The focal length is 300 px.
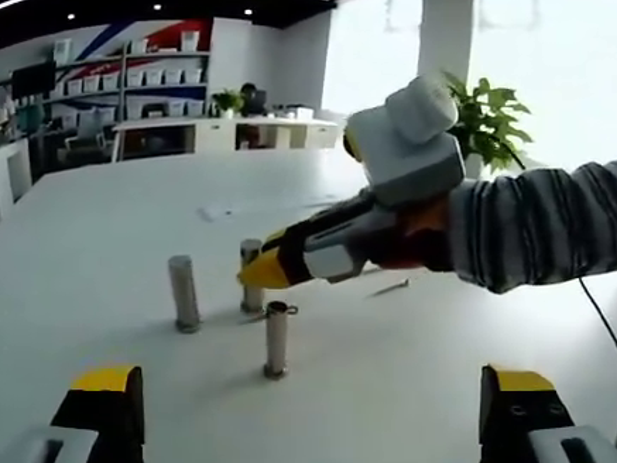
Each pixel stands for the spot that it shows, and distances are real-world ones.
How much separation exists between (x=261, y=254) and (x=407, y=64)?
135.67 inches

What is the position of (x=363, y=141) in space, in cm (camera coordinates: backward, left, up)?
(-18.3, -3.5, 5.7)

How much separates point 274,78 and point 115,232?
5635 mm

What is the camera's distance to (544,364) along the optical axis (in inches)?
8.30

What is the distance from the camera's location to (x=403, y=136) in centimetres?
17.1

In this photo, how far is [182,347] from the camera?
0.709 feet

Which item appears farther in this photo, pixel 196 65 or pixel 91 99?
pixel 196 65

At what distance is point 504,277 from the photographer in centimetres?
16.7

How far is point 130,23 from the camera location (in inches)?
144.81

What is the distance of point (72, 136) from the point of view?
357.0cm

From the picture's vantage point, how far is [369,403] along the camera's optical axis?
0.188 meters

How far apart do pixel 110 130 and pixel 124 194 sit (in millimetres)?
4536

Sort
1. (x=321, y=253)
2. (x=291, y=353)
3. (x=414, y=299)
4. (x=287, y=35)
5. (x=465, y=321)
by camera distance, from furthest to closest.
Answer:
(x=287, y=35)
(x=414, y=299)
(x=465, y=321)
(x=291, y=353)
(x=321, y=253)

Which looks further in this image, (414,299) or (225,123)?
(225,123)

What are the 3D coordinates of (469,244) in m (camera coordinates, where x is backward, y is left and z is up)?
(-0.175, -0.105, -0.008)

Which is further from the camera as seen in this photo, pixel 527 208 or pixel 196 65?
pixel 196 65

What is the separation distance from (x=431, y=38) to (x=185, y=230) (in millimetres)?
3089

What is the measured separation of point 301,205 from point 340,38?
13.871ft

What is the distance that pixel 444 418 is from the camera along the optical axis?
0.564ft

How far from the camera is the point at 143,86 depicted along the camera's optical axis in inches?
155.53

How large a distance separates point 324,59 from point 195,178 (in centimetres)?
427.0

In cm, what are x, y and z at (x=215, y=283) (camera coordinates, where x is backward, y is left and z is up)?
(-30.7, 9.9, -5.5)

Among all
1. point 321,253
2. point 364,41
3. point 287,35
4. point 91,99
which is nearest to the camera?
point 321,253
